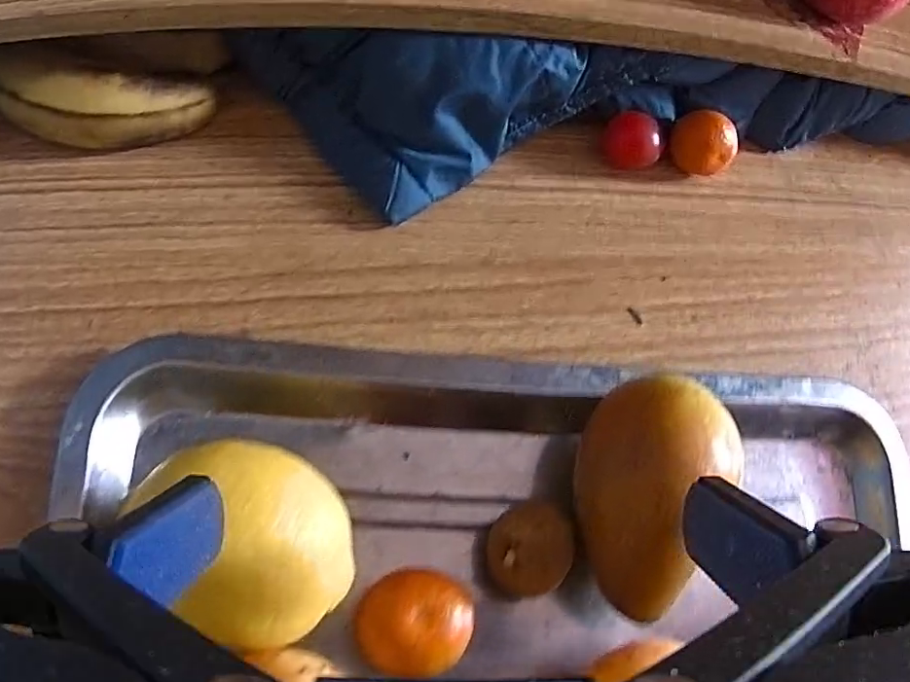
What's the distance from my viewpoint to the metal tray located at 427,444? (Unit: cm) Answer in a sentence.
The camera sees the metal tray located at 427,444 at a depth of 23.3 centimeters.

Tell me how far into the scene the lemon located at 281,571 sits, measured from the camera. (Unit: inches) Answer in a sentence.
From where the picture was taken, the lemon located at 281,571 is about 6.5 inches away.

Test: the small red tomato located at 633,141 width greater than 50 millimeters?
No.

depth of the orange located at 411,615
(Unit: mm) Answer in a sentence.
Seen from the camera, the orange located at 411,615 lies at a depth of 187 millimeters.

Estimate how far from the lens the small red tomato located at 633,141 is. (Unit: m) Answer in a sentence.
The estimated depth of the small red tomato located at 633,141 from the camera is 0.285 meters.

